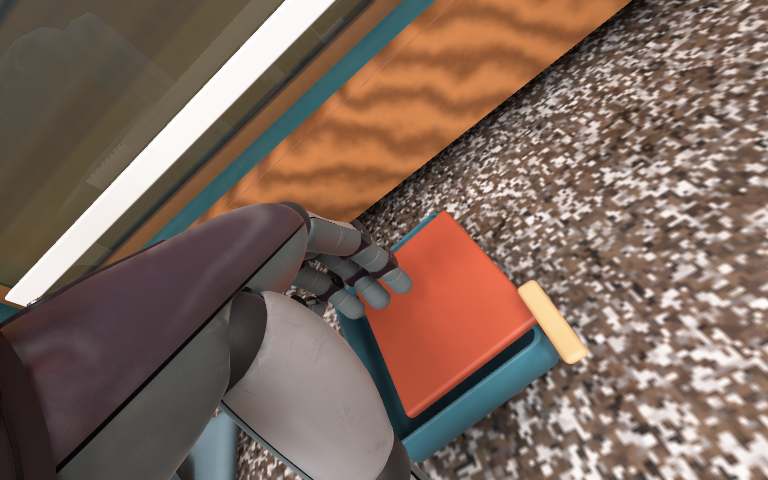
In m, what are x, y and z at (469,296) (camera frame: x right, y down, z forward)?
(0.055, 0.036, 0.239)

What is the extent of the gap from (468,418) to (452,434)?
0.016 metres

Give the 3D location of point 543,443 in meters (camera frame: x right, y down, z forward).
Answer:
(0.091, 0.116, 0.210)

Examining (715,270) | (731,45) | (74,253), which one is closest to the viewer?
(715,270)

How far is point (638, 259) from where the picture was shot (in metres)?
0.231

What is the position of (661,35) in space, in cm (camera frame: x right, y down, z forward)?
(23.3, -17.2, 31.1)

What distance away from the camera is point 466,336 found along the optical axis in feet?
0.739

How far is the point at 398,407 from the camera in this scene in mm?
273

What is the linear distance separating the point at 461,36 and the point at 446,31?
0.046 feet

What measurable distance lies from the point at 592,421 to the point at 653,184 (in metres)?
0.160

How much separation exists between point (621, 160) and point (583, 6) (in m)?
0.137

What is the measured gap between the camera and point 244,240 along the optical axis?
93 mm

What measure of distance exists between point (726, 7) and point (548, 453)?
35.5 cm

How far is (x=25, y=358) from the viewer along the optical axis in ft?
0.169

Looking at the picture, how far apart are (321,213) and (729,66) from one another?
0.340 metres

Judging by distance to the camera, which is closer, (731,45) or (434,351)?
(434,351)

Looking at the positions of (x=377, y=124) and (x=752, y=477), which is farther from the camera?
(x=377, y=124)

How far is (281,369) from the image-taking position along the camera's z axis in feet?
0.255

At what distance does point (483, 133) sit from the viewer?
1.255 feet

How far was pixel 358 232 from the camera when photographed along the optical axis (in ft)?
0.580

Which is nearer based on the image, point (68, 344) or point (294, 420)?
point (68, 344)

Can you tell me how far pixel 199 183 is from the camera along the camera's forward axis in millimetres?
418

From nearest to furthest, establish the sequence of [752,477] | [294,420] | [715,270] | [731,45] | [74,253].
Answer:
[294,420] → [752,477] → [715,270] → [731,45] → [74,253]
